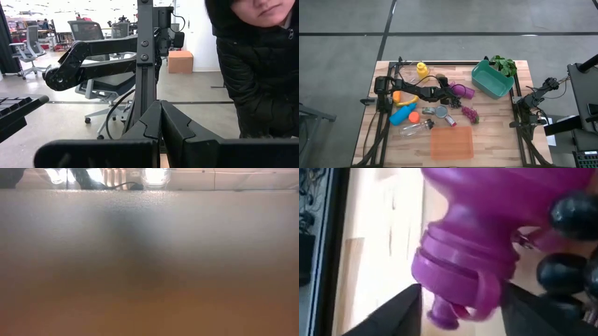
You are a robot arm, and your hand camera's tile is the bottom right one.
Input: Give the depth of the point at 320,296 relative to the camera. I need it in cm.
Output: Somewhere near 28.1 centimeters.
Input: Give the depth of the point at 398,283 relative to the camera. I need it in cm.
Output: Somewhere near 22.2 centimeters.
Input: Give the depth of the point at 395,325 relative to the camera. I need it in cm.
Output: Somewhere near 6.9 centimeters.
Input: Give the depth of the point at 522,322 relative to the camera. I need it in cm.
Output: Somewhere near 8.6 centimeters.
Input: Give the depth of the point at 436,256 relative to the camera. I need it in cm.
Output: Somewhere near 10.7 centimeters.
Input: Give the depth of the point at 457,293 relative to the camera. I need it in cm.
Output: Somewhere near 10.5 centimeters.
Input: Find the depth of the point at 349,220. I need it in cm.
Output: Estimated at 29.5 centimeters.
